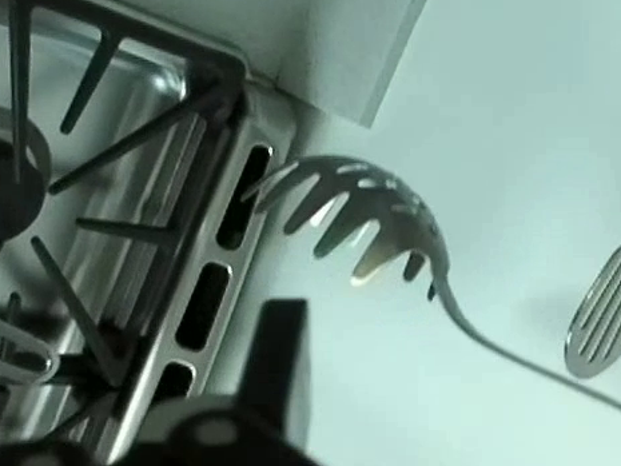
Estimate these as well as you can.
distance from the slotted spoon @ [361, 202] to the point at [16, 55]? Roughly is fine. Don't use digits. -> thirty-six centimetres
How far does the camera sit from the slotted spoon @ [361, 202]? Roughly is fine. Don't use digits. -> thirty-four centimetres
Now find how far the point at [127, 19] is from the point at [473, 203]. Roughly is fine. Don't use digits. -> twenty-eight centimetres
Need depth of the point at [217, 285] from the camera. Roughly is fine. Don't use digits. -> eighty-one centimetres
